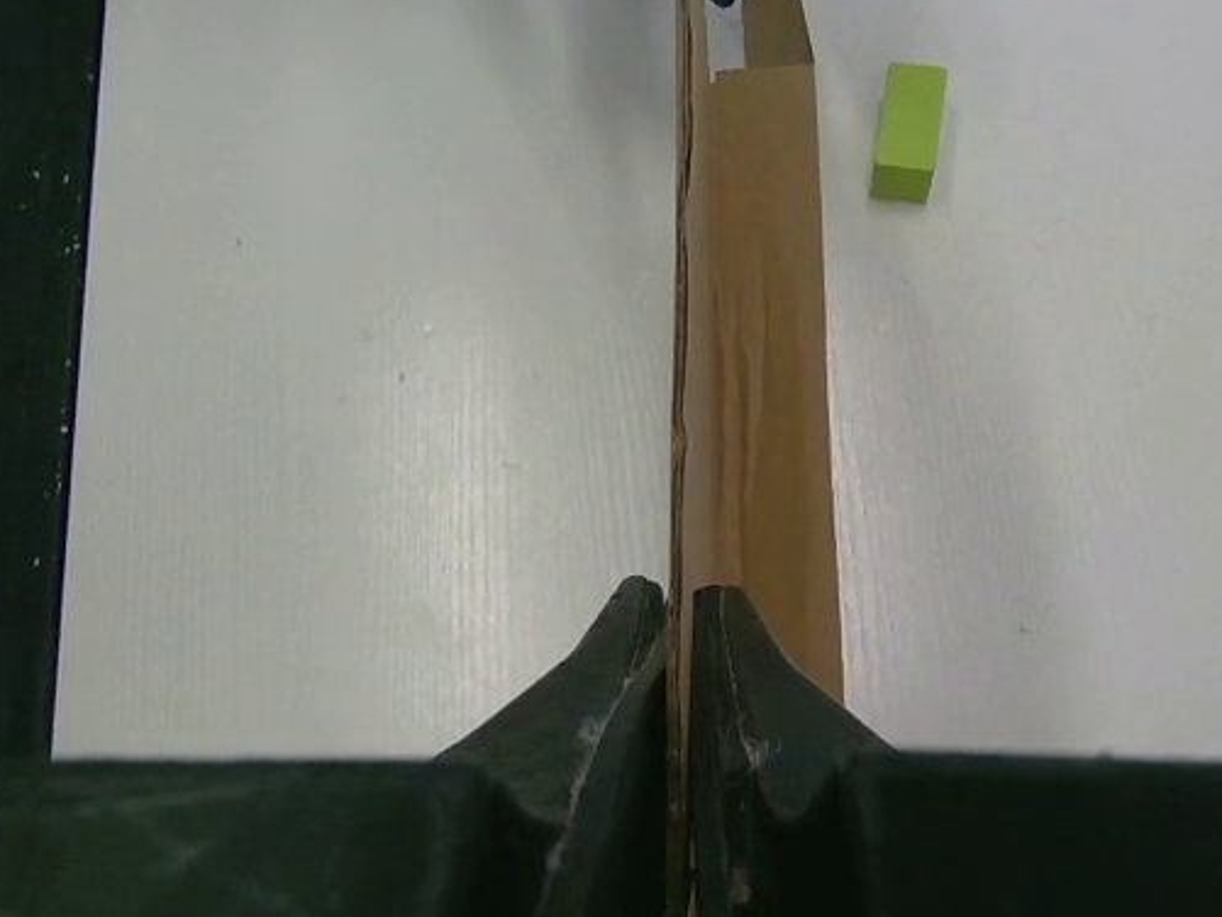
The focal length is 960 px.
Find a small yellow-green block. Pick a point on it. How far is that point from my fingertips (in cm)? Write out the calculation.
Where the fingertips would meet: pixel (682, 607), depth: about 14.9 cm
Small yellow-green block: pixel (918, 86), depth: about 39.4 cm
Ahead = object depth - fingertip depth = 39.4 - 14.9 = 24.5 cm
Right of the fingertips: about 9.3 cm
Down from the fingertips: about -18.4 cm
Distance = sqrt(ahead^2 + right^2 + down^2) = sqrt(24.5^2 + 9.3^2 + (-18.4)^2) = 32.0 cm
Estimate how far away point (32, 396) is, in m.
0.41
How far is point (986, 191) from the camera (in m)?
0.41
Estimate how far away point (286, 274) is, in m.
0.42
